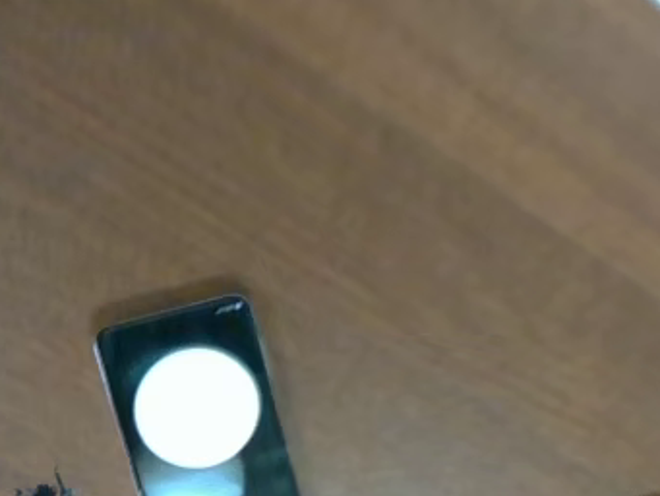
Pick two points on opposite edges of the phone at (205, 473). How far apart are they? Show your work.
Actual span ≈ 6.9 cm
Opposite edges: (140, 494), (284, 450)
Span in the image = sqrt((284 - 140)^2 + (494 - 450)^2) = 151 px
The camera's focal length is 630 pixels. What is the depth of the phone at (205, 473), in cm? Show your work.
Distance from the camera = focal length * actual span / span in the image = 630 * 6.9 / 151 = 28.8 cm
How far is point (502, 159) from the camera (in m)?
0.337
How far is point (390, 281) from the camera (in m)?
0.323
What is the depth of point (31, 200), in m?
0.275
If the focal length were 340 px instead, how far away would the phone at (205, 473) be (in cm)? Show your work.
Distance from the camera = focal length * actual span / span in the image = 340 * 6.9 / 151 = 15.5 cm
